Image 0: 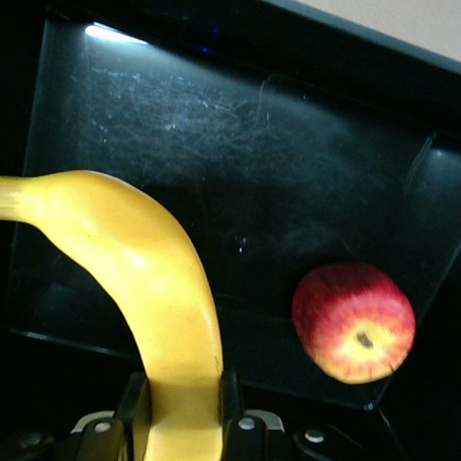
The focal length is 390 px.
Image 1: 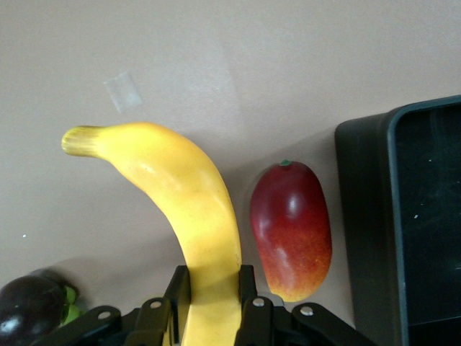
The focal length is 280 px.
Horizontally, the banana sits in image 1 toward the left.
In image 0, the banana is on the left.
